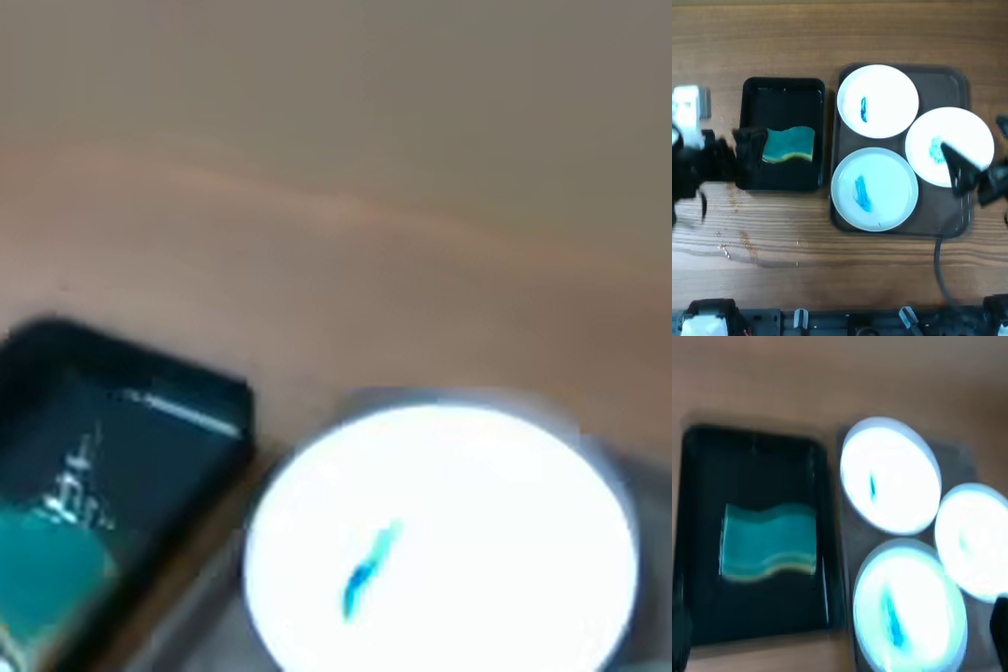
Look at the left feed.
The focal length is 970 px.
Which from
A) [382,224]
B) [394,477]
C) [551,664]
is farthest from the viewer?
[382,224]

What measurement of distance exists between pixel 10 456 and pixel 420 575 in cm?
25.6

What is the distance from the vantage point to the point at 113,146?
0.839 metres

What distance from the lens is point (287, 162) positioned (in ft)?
2.473

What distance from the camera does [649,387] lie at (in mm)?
560

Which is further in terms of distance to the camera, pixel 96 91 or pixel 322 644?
pixel 96 91

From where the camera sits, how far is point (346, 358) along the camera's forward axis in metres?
0.609

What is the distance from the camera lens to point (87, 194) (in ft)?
2.583

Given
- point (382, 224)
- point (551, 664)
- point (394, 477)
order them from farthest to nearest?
point (382, 224) → point (394, 477) → point (551, 664)

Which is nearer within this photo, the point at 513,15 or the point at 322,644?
the point at 322,644

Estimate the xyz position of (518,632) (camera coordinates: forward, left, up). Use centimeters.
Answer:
(45.4, -8.4, -13.4)

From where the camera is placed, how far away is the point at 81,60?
0.784 meters

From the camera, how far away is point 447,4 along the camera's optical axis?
59.3 centimetres

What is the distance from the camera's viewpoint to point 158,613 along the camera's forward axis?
48.4 cm

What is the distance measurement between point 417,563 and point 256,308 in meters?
0.231

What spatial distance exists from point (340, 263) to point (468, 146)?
0.394 ft

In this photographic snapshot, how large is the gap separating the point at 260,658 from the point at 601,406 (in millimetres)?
236

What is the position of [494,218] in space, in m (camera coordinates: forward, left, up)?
(0.693, -0.115, 0.086)

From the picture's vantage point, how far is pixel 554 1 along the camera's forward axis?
0.559 m

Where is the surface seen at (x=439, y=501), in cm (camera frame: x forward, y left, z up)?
(51.3, -5.3, -8.5)

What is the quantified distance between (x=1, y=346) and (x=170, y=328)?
11.0cm

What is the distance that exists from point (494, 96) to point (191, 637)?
0.378 meters

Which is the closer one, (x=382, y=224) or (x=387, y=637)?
(x=387, y=637)
